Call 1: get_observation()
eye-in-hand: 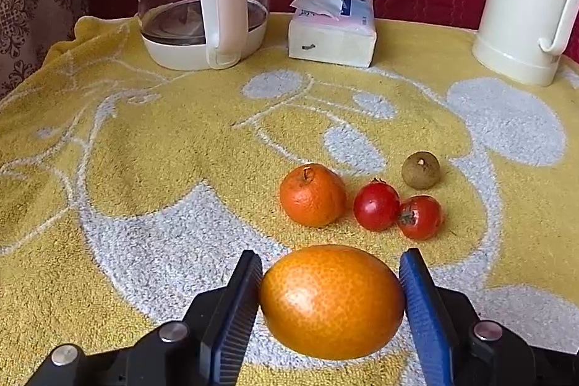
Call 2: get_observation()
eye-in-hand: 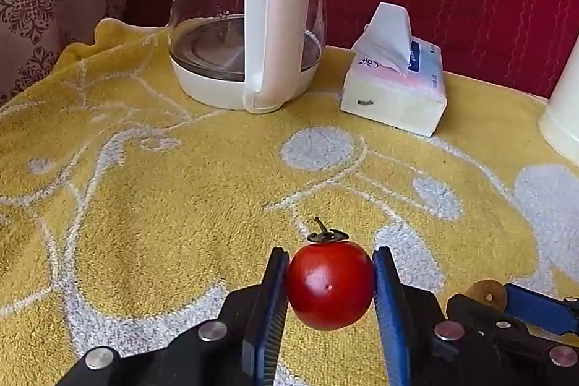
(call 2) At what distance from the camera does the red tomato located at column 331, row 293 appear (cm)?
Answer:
10.6
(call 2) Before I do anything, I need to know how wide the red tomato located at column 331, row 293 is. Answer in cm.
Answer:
2.8
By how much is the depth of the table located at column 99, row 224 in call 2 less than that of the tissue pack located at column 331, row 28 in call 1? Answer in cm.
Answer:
18.7
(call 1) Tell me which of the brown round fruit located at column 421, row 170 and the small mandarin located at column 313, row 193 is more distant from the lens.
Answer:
brown round fruit
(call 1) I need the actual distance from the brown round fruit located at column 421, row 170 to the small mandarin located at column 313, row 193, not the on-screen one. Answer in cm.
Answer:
8.2
